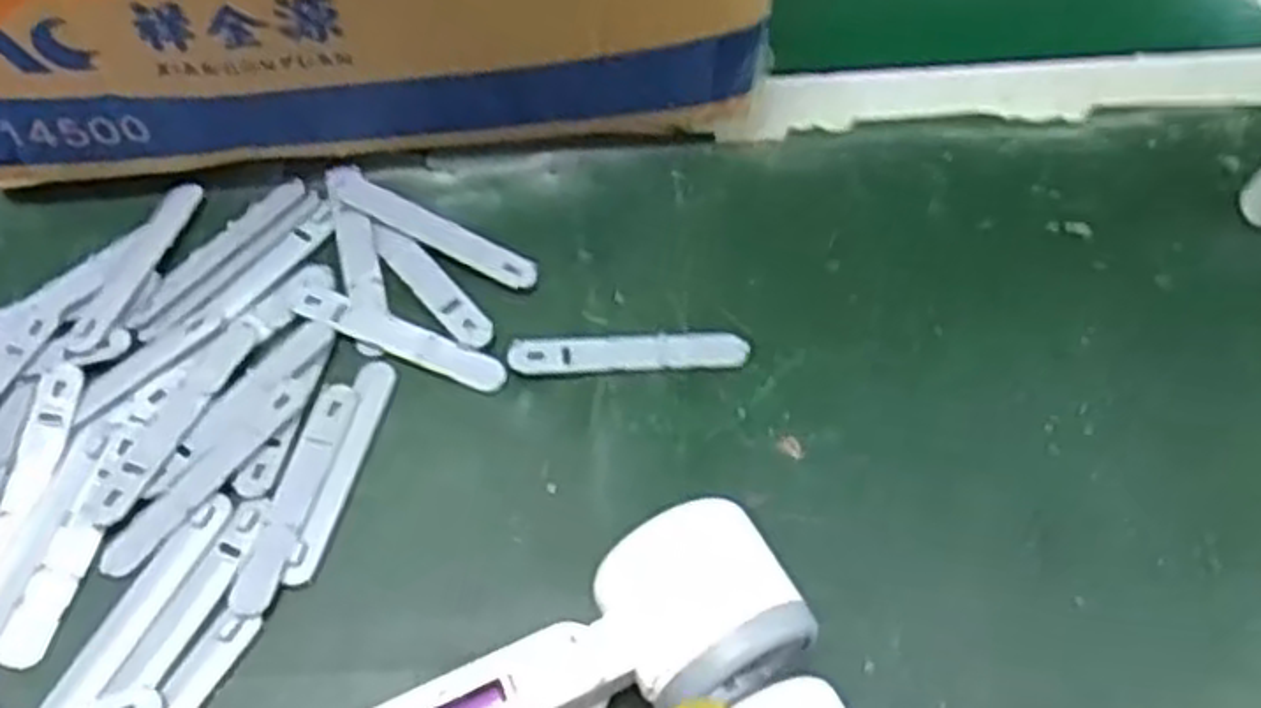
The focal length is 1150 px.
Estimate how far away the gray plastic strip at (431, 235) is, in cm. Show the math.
Edge pixels: (325, 174), (537, 281)
True span ~ 10.3 cm
Span in pixels = sqrt((537 - 325)**2 + (281 - 174)**2) = 237 px
Depth = focal length * true span / span in pixels = 1150 * 10.3 / 237 = 50.0 cm
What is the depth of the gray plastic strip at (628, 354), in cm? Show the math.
Edge pixels: (506, 359), (751, 348)
True span ~ 10.0 cm
Span in pixels = sqrt((751 - 506)**2 + (359 - 348)**2) = 245 px
Depth = focal length * true span / span in pixels = 1150 * 10.0 / 245 = 46.9 cm
